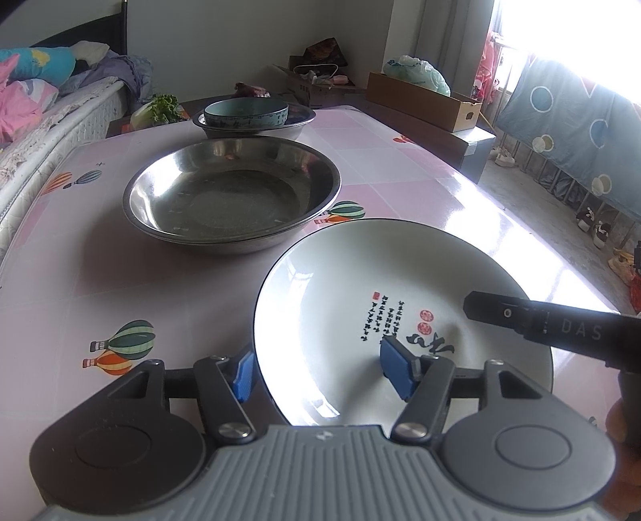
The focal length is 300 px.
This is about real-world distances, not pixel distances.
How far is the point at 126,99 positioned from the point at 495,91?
9.231 feet

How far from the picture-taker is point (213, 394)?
0.242ft

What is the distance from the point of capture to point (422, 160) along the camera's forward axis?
1.343 ft

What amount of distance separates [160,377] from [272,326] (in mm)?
77

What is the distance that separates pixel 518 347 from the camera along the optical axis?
0.515ft

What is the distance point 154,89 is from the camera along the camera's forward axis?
134.7cm

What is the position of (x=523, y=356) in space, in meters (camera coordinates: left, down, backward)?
(-0.124, 0.051, -0.151)

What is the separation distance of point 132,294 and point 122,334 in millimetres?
36

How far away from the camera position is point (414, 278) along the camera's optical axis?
204 millimetres

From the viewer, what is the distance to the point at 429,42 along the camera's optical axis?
1.171m

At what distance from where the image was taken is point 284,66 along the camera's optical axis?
1.606m

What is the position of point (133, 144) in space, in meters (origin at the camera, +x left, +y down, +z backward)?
(0.315, -0.215, -0.387)

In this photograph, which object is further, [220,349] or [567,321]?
[220,349]

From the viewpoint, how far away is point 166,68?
1293mm

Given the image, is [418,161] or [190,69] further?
[190,69]

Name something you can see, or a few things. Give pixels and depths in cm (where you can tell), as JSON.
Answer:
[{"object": "white plate", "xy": [361, 288], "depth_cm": 19.4}, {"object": "light blue bowl", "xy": [246, 112]}, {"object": "steel basin", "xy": [232, 192], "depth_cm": 28.5}]

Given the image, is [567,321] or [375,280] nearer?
[567,321]

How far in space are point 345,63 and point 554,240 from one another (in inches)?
62.59
